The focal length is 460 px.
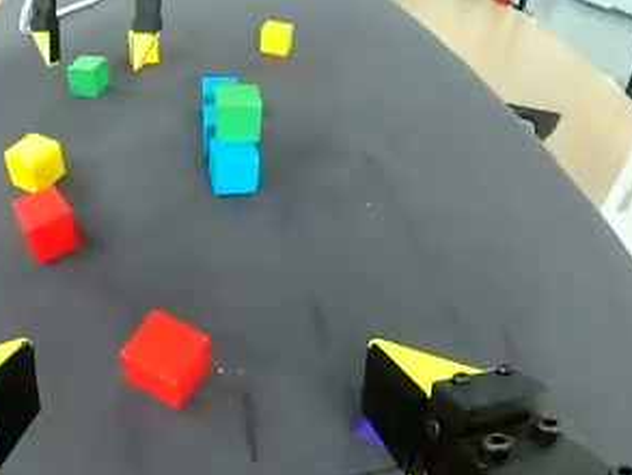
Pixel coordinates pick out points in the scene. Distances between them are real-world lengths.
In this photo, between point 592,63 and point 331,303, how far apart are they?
4.016 meters

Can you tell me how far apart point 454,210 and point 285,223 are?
0.132 m

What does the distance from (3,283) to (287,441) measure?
7.30 inches

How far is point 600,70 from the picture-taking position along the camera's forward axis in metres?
3.108

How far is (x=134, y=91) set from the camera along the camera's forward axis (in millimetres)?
390

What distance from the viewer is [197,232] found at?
0.925 feet

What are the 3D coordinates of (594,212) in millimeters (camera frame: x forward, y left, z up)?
(372, -266, 15)

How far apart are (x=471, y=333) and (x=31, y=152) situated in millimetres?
310

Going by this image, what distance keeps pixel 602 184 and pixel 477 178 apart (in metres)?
1.954

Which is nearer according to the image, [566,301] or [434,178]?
[566,301]

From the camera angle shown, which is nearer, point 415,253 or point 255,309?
point 255,309

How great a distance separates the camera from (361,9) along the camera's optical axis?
648 mm

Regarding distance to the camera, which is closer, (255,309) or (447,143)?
(255,309)

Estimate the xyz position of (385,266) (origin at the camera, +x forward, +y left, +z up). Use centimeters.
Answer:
(28.9, -4.4, -1.9)

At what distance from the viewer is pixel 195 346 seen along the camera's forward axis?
0.639ft

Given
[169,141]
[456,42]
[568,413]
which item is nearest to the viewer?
[568,413]

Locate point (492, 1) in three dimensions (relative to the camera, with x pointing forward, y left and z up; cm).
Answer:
(385.4, -187.6, 222.3)

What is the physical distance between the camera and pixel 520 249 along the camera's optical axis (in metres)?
0.321

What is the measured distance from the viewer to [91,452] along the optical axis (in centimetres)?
17.5

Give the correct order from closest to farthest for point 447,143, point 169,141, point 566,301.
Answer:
1. point 566,301
2. point 169,141
3. point 447,143

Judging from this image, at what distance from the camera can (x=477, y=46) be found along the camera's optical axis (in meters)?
2.789

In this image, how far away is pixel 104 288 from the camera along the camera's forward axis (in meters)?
0.240

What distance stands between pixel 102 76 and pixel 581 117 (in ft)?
8.911
